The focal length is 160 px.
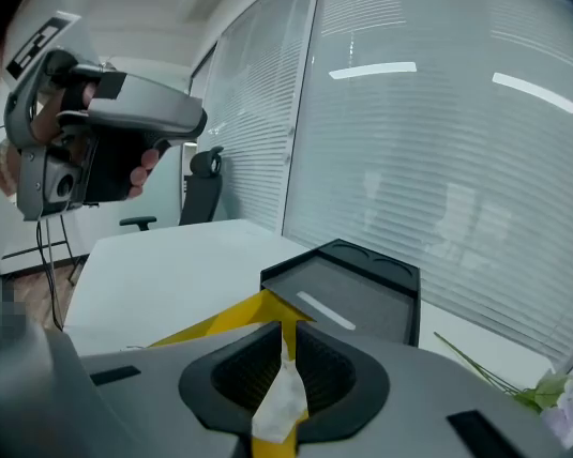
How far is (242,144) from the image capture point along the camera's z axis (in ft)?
2.466

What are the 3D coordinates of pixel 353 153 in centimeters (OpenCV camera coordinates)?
(17.5, -20.2, 38.9)

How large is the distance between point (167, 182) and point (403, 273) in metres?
2.359

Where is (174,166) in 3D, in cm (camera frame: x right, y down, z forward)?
(-139.6, -79.0, 175.4)

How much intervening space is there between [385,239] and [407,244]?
56mm

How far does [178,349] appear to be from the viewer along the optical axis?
0.056 m

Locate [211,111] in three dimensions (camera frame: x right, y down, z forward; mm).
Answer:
(-553, -862, 1005)

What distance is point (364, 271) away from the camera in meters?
0.252

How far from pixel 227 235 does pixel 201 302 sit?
0.308m

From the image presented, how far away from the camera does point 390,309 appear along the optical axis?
17.9 centimetres

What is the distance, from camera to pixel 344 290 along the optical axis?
0.220m

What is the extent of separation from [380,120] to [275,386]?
54.0 centimetres

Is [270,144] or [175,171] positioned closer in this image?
[270,144]

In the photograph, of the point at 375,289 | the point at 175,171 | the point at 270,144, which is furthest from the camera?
the point at 175,171

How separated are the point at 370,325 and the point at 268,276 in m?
0.151

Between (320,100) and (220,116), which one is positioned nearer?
(320,100)

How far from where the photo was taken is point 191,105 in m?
0.081

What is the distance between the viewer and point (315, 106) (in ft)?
1.461

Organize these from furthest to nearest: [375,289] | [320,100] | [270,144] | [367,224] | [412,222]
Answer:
[270,144] → [320,100] → [367,224] → [412,222] → [375,289]

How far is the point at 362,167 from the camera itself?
14.88 inches

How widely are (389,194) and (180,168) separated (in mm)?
2251

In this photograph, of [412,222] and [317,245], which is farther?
[317,245]

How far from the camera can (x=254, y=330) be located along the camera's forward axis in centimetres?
8.2
